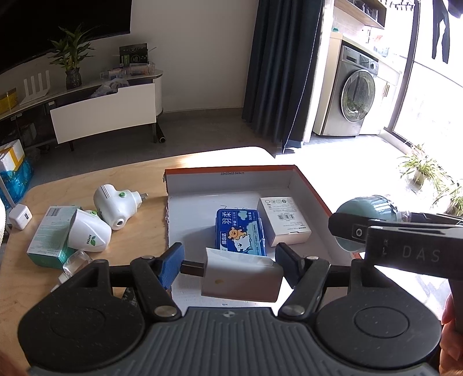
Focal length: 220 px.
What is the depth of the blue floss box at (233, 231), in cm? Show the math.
Real span ≈ 5.9 cm
Endpoints: (215, 231), (263, 232)
Span in pixels = √((263 − 215)² + (232 − 231)²) = 48 px
Depth = focal length × real span / span in pixels = 220 × 5.9 / 48 = 27.0 cm
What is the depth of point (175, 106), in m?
1.495
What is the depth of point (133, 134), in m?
1.344
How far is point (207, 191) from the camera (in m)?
0.359
